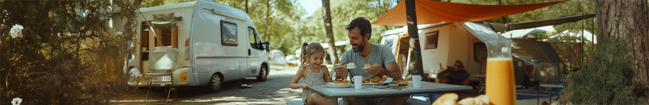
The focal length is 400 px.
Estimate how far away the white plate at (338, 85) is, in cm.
247.1
